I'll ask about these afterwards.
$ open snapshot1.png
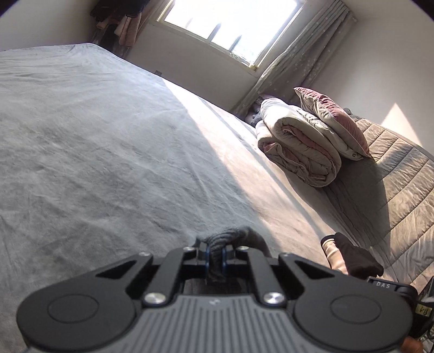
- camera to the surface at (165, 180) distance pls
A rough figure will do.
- 376 millimetres.
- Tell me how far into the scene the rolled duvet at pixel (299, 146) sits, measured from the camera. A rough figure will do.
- 967 millimetres.
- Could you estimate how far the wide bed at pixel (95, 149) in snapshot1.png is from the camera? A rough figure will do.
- 323 millimetres.
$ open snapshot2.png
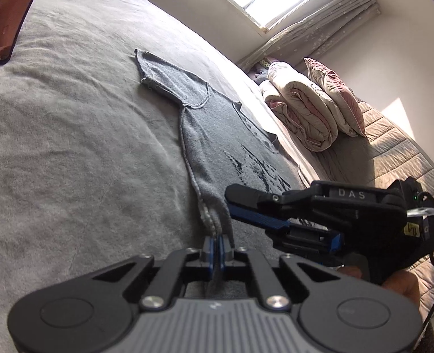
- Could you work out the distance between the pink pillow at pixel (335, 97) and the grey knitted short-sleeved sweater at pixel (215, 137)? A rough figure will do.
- 1087 millimetres.
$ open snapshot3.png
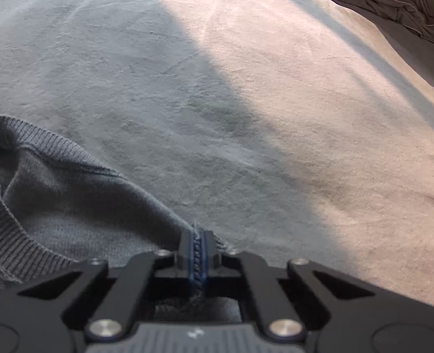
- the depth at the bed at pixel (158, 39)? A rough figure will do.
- 308 millimetres.
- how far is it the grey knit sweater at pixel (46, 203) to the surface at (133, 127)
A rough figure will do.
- 94 millimetres.
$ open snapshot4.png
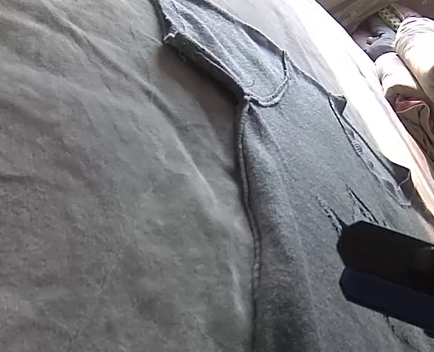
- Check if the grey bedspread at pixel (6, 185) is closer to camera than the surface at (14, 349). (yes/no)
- No.
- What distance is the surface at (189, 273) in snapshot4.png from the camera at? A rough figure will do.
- 166 millimetres.
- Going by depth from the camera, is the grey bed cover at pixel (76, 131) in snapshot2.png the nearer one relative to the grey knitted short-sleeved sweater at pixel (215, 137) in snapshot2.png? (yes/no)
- Yes.
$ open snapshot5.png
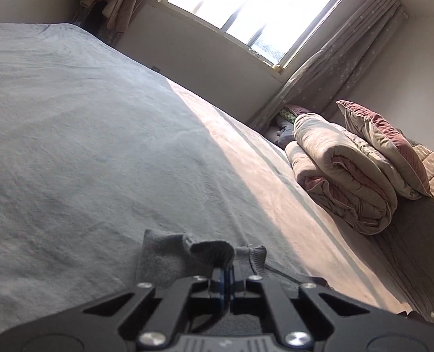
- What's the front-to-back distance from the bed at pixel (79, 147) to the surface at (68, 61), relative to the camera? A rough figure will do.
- 290 millimetres.
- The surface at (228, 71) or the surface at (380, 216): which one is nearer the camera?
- The surface at (380, 216).
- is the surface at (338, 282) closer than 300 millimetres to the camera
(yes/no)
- No.
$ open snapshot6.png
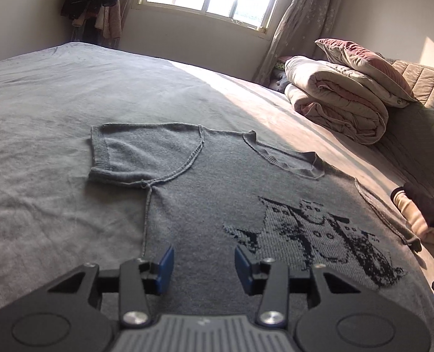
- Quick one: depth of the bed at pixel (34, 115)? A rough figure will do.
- 291 millimetres.
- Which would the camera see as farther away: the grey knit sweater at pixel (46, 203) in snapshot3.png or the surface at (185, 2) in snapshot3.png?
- The surface at (185, 2) in snapshot3.png.
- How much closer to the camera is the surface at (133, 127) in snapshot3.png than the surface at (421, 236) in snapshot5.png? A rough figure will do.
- 566 millimetres.
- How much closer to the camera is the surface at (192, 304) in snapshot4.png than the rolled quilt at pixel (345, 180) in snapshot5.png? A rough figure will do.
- 714 millimetres.
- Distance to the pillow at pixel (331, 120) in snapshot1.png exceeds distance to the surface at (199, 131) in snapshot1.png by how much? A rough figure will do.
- 170 millimetres.
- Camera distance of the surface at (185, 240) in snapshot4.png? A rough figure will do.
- 176 millimetres.
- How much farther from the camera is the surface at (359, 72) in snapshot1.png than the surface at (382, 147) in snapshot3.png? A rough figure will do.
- 1072 millimetres.
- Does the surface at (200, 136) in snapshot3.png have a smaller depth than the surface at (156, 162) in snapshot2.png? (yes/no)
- No.
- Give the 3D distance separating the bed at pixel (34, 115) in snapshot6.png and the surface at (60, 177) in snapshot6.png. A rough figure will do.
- 195 millimetres.
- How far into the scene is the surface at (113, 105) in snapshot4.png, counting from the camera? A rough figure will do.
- 197 millimetres.
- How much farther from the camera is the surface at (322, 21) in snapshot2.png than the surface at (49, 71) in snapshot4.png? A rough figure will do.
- 1563 millimetres.
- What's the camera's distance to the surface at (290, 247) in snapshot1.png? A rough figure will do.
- 440 millimetres.
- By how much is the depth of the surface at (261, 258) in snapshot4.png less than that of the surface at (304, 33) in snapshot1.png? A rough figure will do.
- 1398 millimetres.
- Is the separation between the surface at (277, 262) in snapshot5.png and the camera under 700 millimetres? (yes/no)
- Yes.
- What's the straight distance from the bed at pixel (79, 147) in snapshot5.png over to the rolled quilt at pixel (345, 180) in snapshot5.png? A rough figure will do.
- 890 millimetres.
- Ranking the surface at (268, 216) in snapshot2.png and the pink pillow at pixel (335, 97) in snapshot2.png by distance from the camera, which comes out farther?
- The pink pillow at pixel (335, 97) in snapshot2.png.
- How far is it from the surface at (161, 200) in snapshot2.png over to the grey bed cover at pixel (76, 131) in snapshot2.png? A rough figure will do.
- 88 millimetres.
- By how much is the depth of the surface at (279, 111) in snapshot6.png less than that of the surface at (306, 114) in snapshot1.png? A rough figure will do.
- 280 millimetres.
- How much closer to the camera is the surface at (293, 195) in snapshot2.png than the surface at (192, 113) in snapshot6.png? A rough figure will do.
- 362 millimetres.
